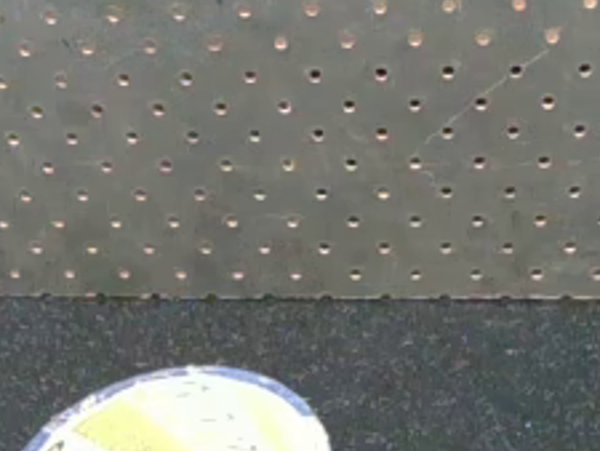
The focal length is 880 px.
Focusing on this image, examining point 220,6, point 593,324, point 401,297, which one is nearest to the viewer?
point 220,6

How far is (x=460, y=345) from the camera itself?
13.95 inches

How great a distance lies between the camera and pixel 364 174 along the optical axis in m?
0.356

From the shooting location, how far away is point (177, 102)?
0.351 metres

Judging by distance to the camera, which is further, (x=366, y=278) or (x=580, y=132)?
(x=366, y=278)

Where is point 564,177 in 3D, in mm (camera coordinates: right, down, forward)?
(105, -19, 346)

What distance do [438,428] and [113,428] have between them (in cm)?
11.7

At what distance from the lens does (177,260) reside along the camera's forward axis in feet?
1.269

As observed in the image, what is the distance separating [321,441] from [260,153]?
0.471ft

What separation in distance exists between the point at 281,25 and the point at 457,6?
0.216ft

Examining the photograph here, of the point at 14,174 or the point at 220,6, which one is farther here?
the point at 14,174

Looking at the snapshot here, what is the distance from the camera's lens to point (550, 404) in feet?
1.055

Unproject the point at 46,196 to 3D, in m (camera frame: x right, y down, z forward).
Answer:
(-0.109, -0.013, 0.379)

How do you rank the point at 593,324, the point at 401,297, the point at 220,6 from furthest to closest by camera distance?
the point at 401,297 → the point at 593,324 → the point at 220,6

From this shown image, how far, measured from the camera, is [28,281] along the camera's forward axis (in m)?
0.401

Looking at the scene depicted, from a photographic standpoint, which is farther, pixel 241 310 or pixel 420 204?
pixel 241 310

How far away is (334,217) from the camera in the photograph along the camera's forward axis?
367 mm

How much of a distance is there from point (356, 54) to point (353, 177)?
2.04 inches

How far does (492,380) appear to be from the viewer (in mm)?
335

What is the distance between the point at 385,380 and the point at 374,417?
0.020 metres

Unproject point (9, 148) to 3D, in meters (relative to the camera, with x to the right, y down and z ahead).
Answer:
(-0.122, -0.033, 0.370)

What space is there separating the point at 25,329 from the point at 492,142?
0.215m

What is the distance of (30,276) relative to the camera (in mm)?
400
